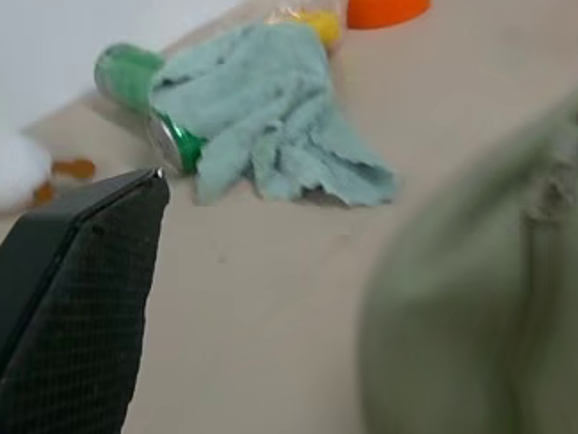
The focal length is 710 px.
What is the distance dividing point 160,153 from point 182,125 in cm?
4.3

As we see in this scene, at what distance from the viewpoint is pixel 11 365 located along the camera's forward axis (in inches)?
2.53

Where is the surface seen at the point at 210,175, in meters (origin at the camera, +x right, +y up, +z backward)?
(-0.051, 0.029, -0.477)

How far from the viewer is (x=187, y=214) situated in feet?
1.55

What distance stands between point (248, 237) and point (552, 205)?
29.1cm

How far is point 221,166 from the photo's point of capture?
0.48 m

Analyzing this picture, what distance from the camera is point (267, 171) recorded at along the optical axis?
18.54 inches

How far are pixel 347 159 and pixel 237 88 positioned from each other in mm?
100

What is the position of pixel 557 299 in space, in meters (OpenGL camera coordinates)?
(0.061, -0.019, -0.157)

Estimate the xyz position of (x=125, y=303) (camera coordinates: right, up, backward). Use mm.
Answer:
(-20, -10, -89)

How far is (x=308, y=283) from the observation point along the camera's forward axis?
1.272ft

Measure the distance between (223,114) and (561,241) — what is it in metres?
0.36

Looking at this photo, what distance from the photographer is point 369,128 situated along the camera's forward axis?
0.52 m

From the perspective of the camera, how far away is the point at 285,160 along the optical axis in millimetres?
475

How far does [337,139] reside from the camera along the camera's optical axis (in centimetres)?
48.3

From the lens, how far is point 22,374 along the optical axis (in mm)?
66

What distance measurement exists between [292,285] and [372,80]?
26.0 cm
